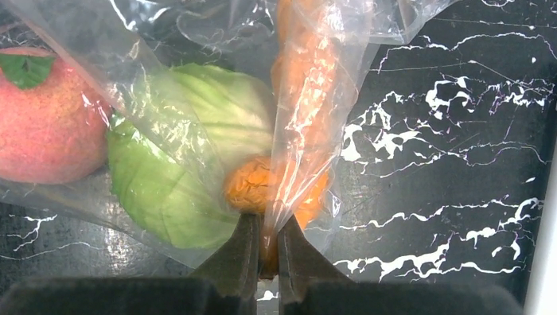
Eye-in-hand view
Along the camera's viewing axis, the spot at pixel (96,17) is 208mm out.
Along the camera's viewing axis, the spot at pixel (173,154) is 153mm out.
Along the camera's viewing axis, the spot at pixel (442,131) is 279mm out.
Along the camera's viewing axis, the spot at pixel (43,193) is 209mm out.
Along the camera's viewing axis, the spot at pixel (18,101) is 162mm out.
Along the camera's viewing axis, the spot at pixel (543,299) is 276mm out.
